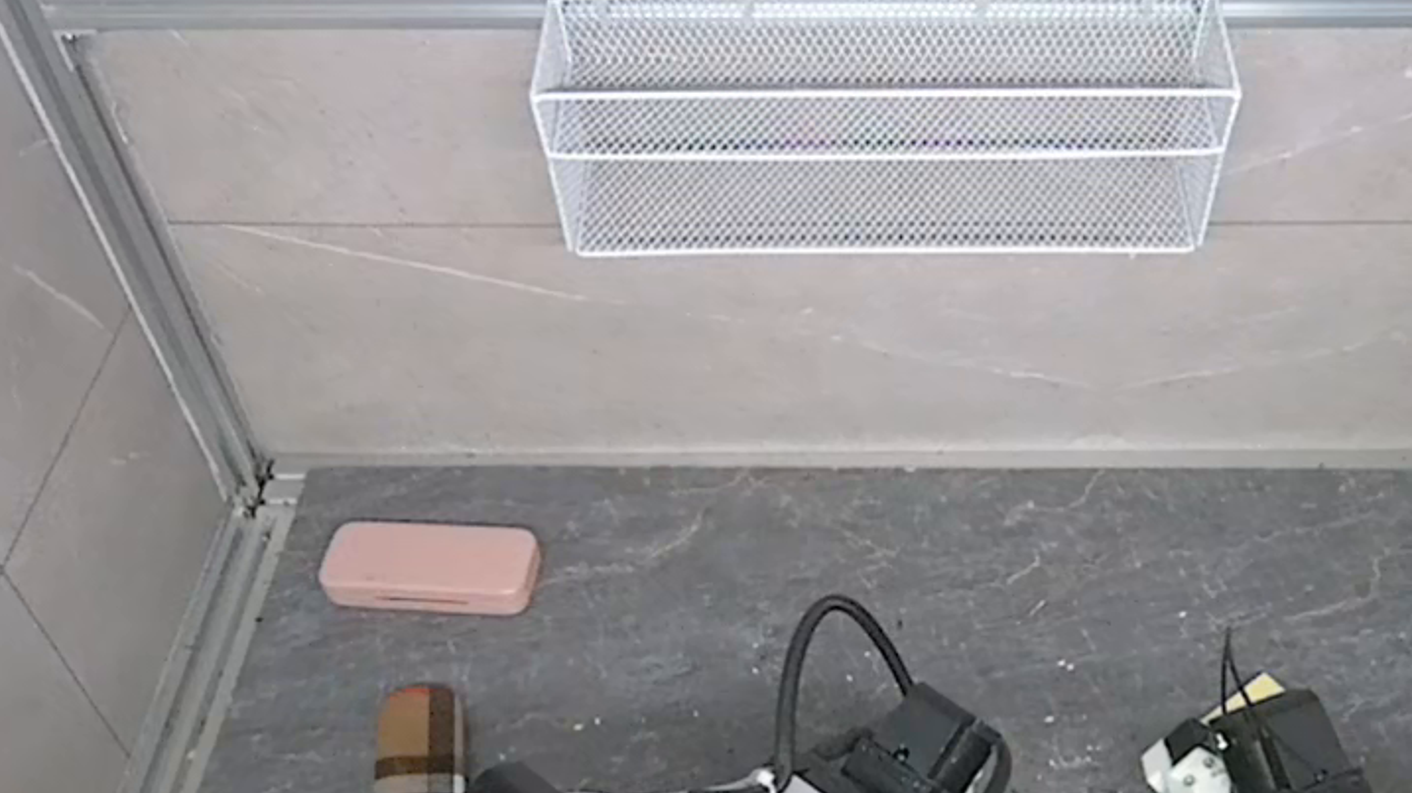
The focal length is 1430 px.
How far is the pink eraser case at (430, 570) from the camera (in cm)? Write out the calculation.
True size ≈ 17.5 cm
Edge pixels: (320, 570), (540, 570)
Size in the image = 540 − 320 = 220 px
Distance from the camera = focal length × true size ÷ size in the image = 1430 × 17.5 ÷ 220 = 113.8 cm
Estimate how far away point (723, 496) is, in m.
1.22
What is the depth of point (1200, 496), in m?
1.22
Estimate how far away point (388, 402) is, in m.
1.22
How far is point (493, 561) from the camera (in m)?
1.14
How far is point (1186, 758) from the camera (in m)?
0.90
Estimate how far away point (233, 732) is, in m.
1.06
